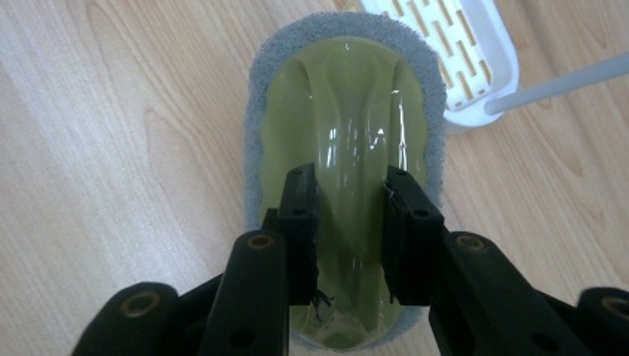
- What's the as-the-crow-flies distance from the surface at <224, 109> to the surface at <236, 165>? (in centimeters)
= 3.0
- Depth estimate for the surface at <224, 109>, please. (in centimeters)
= 16.8
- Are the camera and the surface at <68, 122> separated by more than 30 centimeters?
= No
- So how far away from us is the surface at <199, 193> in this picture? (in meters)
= 0.164
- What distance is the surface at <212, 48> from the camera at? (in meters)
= 0.168
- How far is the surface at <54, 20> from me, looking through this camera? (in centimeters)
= 15.2
